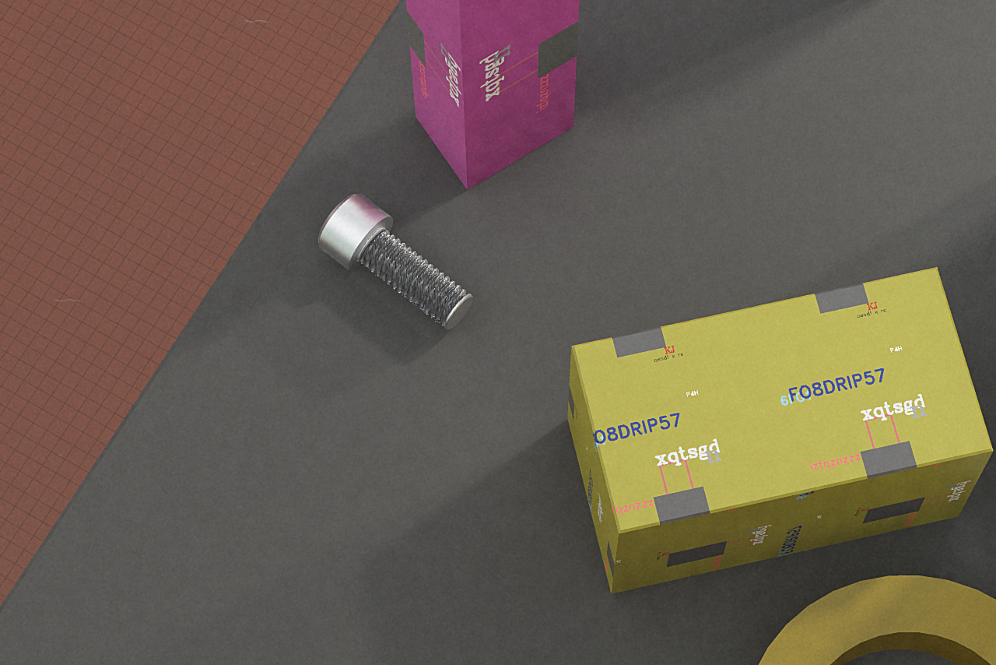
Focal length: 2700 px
Prompt: Which object, the box seen at 775,429 or the spot at pixel 267,195, has more distance to the camera?
Response: The spot at pixel 267,195

Prompt: What's the 3D distance the box seen at 775,429 to the bolt seen at 390,259, in cm?
Response: 16.4 cm

Prompt: distance the spot at pixel 296,145 and the spot at pixel 926,301
I need it in cm.
Response: 89.2 cm

